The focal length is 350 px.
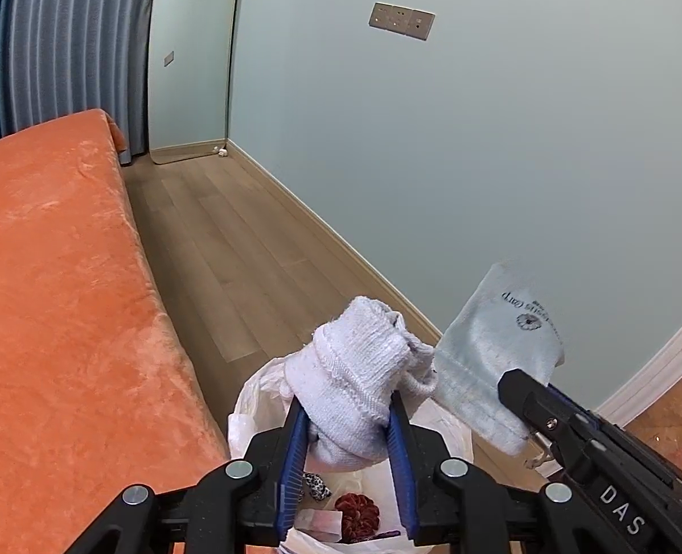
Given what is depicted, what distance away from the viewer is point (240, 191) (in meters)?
1.662

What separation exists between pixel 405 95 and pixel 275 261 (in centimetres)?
75.7

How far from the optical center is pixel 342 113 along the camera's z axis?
1192mm

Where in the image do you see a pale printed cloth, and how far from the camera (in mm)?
(500, 348), 170 mm

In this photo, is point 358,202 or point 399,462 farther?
point 358,202

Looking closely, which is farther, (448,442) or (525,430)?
(448,442)

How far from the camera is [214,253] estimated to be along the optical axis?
1281mm

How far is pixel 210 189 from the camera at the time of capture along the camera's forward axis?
1.642 meters

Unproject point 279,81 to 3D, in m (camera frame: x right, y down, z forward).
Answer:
(-0.282, -0.915, 1.434)

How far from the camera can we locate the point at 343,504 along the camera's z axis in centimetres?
41.4

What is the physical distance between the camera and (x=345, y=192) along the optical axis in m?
1.307

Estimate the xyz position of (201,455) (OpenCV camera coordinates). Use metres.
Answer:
(-0.143, 0.177, 0.301)

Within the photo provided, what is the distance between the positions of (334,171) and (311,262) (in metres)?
0.367

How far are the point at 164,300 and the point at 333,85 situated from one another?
38.28 inches

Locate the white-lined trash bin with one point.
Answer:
(252, 425)

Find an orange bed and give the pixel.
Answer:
[19,312]

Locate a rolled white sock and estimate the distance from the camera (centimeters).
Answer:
(353, 379), 9.9 centimeters

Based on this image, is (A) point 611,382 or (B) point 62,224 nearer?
(B) point 62,224

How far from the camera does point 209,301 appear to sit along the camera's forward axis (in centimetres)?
109.6

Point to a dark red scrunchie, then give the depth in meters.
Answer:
(358, 514), 0.409 meters

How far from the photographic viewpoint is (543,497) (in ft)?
0.185

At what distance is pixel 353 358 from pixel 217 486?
54 millimetres
